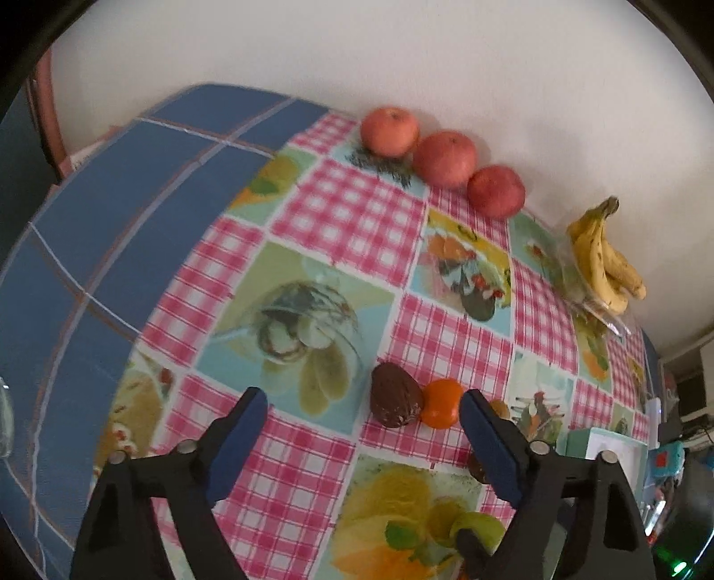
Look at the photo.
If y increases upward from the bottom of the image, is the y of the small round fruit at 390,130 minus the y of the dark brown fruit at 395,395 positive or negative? positive
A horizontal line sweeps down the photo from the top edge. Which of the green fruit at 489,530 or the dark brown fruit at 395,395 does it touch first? the dark brown fruit
